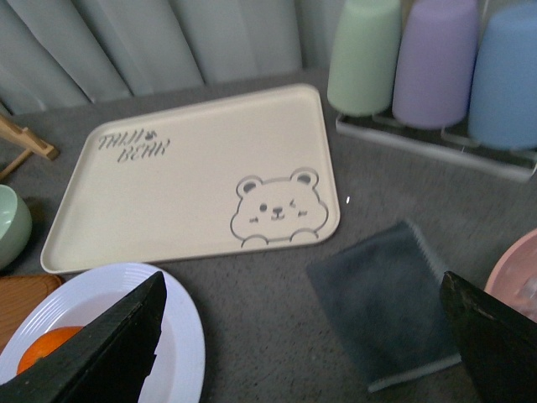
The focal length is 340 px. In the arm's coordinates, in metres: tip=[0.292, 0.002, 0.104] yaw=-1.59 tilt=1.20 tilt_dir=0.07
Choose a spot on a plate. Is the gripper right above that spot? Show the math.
Plate: pixel (86, 295)
Where the gripper would land: (340, 397)
Offset right in the picture: about -0.260 m
Offset up in the picture: about 0.099 m
Picture right, in the arm's axes = (cos(yaw), sin(yaw)) = (cos(-1.59), sin(-1.59)) = (-0.019, -1.000)
Picture up, in the arm's axes = (-sin(yaw), cos(yaw)) = (1.000, -0.019)
Move = offset right * picture right + offset up * picture up = -0.260 * (-0.019, -1.000) + 0.099 * (1.000, -0.019) = (0.104, 0.258) m
Goal = tip + move = (0.292, 0.002) + (0.104, 0.258) = (0.396, 0.260) m
Distance to move = sqrt(0.104^2 + 0.258^2) = 0.278 m
Lined up (within 0.02 m)? 0.278 >= 0.02, so no
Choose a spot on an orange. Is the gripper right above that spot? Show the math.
Orange: pixel (53, 339)
Where the gripper would land: (340, 397)
Offset right in the picture: about -0.249 m
Offset up in the picture: about 0.043 m
Picture right, in the arm's axes = (cos(yaw), sin(yaw)) = (cos(-1.59), sin(-1.59)) = (-0.019, -1.000)
Picture up, in the arm's axes = (-sin(yaw), cos(yaw)) = (1.000, -0.019)
Move = offset right * picture right + offset up * picture up = -0.249 * (-0.019, -1.000) + 0.043 * (1.000, -0.019) = (0.048, 0.248) m
Goal = tip + move = (0.292, 0.002) + (0.048, 0.248) = (0.340, 0.250) m
Distance to move = sqrt(0.048^2 + 0.248^2) = 0.253 m
Lined up (within 0.02 m)? 0.253 >= 0.02, so no
